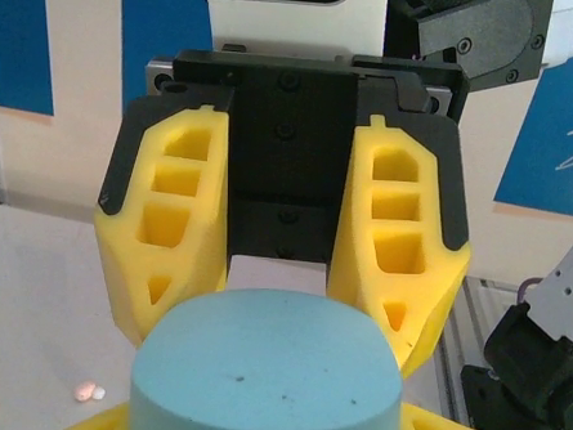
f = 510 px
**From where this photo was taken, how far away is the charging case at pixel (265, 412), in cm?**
6.1

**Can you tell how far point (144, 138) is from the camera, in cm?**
12.1

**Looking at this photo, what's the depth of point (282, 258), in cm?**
17.5

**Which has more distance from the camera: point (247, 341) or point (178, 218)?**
point (178, 218)

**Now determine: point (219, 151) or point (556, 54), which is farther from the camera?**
point (556, 54)

